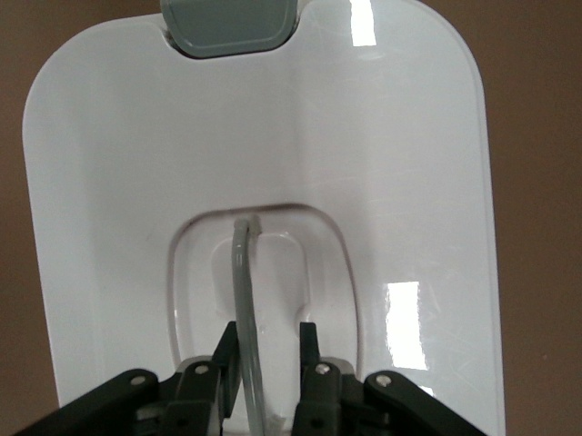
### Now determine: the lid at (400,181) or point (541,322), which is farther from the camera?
point (541,322)

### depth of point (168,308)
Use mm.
182

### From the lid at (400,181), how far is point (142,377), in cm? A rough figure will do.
13

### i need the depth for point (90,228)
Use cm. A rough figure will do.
18

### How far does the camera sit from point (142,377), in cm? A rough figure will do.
11

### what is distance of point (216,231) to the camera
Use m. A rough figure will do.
0.18

